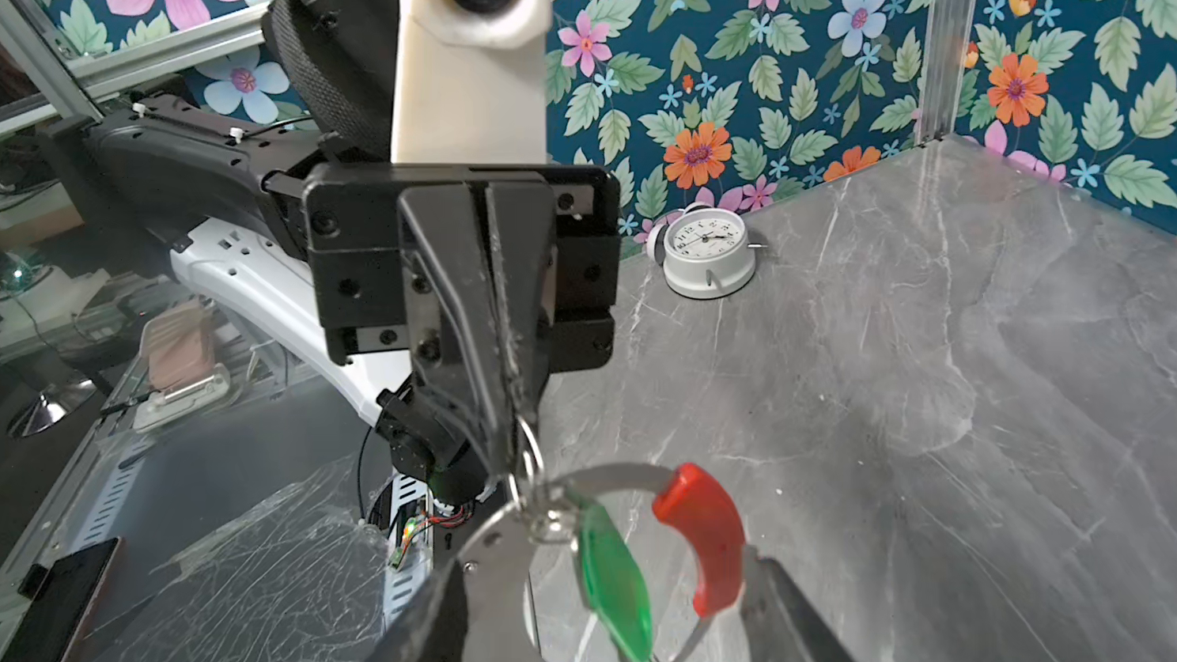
Q1. Does the white alarm clock located at <705, 251> fit in 2.2 inches of space side to side? Return a boolean.
A1. False

Q2. I'm trying to tell which is farther from the camera, the table located at <1041, 479> or the white alarm clock located at <705, 251>.
A2. The white alarm clock

